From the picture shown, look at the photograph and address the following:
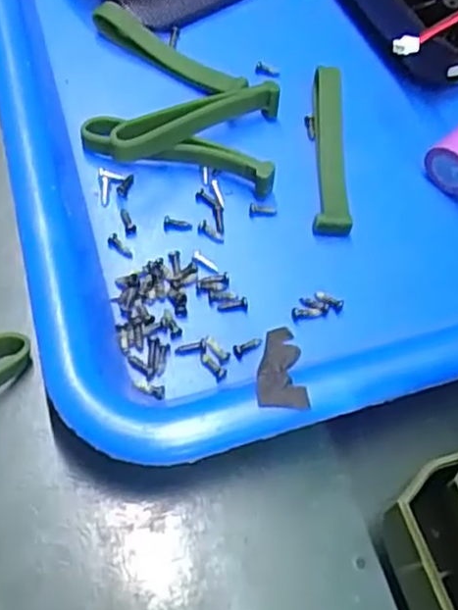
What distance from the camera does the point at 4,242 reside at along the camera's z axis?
0.692 feet

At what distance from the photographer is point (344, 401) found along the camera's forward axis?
17.1cm

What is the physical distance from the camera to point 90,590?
174 mm

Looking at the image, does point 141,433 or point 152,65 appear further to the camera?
point 152,65

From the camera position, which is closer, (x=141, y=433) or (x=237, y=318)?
(x=141, y=433)

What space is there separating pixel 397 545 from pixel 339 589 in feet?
0.077

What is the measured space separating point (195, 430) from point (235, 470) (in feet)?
0.097

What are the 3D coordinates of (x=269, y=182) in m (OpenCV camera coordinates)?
(0.013, -0.039, 0.217)

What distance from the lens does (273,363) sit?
17.3cm

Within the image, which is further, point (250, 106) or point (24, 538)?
point (250, 106)

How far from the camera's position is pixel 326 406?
17.0cm

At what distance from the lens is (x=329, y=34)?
26.1cm

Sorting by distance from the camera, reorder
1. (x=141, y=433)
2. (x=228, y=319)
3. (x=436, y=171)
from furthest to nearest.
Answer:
(x=436, y=171) > (x=228, y=319) > (x=141, y=433)

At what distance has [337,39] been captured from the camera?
10.25 inches

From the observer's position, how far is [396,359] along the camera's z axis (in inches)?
7.05

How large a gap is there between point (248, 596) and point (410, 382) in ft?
0.210

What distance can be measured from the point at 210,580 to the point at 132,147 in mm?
118

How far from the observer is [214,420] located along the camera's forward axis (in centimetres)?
16.7

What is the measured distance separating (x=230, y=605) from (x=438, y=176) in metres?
0.143

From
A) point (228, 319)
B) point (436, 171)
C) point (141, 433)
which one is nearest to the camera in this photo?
point (141, 433)

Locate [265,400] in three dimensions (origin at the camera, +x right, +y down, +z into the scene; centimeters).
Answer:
(0.8, 2.2, 16.8)

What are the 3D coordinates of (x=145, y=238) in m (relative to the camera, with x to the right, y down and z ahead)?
(-0.026, -0.021, 0.213)

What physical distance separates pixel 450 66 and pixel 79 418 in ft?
0.590
